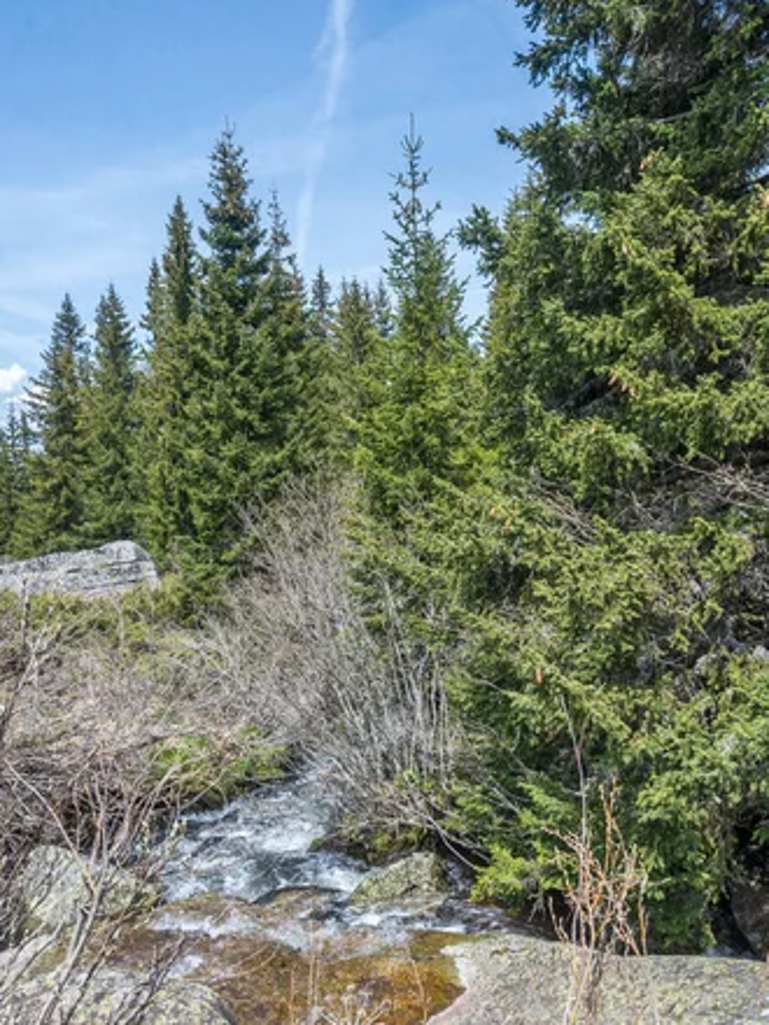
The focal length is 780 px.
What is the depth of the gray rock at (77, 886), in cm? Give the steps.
Endpoints: (26, 861), (153, 904)
Real size ≈ 34.2 cm
Size in the image = √((153 − 26)² + (904 − 861)²) = 134 px
Depth = focal length × real size ÷ size in the image = 780 × 34.2 ÷ 134 = 199.1 cm
